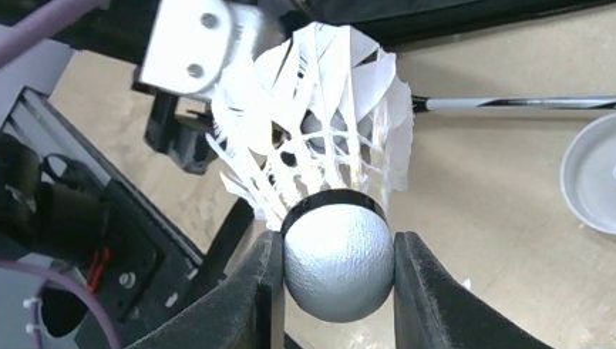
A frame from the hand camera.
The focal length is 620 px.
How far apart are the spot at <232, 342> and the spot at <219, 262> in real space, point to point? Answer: It comes to 39.3 cm.
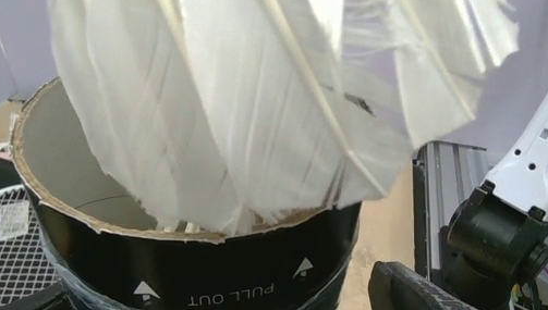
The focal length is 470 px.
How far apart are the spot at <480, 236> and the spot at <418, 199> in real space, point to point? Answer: It comes to 23.1 cm.
